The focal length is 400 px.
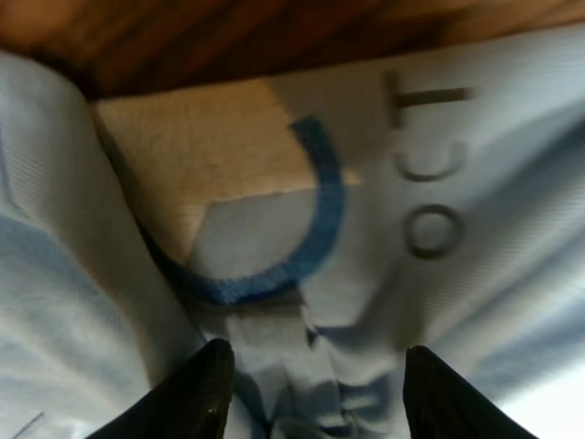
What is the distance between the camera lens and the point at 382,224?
3.39 inches

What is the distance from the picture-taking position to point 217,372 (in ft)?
0.28

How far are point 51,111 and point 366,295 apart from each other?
7.7 cm

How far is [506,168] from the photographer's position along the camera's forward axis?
3.07 inches

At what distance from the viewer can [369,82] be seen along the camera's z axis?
7.4 cm

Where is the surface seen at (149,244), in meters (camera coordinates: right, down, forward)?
(-0.033, 0.006, 0.096)

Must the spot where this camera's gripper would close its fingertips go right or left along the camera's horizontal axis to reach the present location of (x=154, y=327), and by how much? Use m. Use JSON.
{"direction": "left", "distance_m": 0.040}

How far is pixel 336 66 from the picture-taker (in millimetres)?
74

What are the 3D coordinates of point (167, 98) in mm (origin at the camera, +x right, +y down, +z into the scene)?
(-25, -24, 81)

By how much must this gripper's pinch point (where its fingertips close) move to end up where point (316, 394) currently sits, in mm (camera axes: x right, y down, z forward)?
(0, 14, 13)

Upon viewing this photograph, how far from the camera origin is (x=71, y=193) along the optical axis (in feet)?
0.28

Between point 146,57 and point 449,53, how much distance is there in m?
0.06

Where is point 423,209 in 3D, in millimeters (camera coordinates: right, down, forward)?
(28, -2, 84)

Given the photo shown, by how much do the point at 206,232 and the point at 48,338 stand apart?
51 millimetres

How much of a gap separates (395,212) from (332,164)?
0.02m

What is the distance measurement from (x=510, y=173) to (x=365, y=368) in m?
0.06

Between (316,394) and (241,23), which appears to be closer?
(241,23)

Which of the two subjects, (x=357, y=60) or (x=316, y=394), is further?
(x=316, y=394)

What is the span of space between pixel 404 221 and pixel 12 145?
3.19 inches

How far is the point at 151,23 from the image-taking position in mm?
77

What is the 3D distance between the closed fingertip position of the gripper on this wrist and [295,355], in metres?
0.009

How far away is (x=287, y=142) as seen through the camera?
0.265 ft

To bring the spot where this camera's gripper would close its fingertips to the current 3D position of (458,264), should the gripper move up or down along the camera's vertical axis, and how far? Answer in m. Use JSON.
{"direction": "up", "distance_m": 0.024}

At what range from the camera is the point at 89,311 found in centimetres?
9.8
